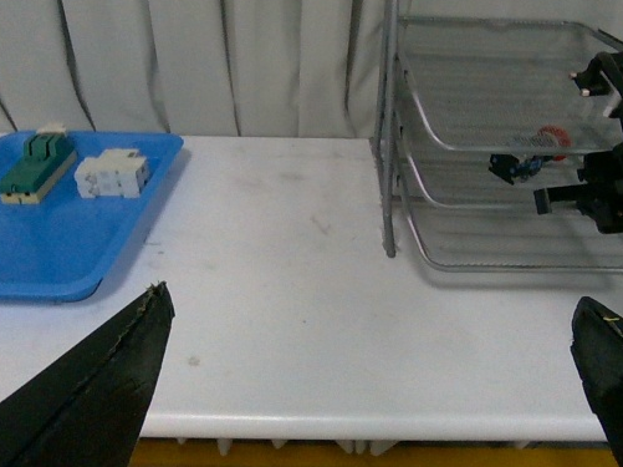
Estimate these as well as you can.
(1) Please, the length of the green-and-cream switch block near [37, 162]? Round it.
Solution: It measures roughly 12 cm.
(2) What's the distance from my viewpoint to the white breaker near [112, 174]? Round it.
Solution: 60 cm.
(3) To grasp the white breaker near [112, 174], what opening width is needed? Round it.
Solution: 9 cm or so.
